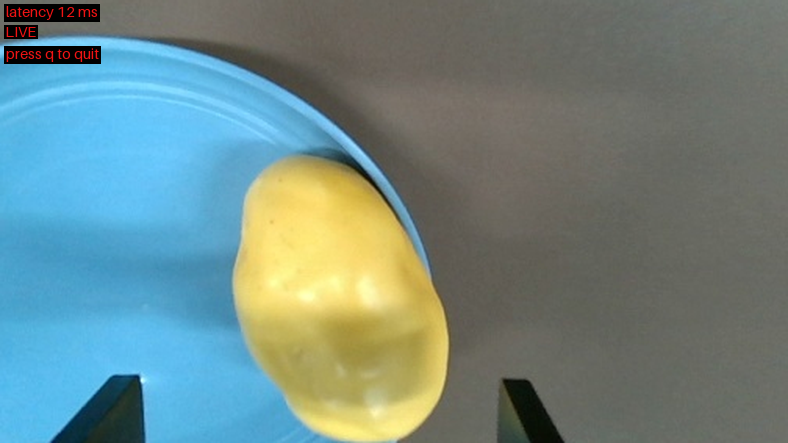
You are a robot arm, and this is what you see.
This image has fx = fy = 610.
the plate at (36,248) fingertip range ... 11.3 centimeters
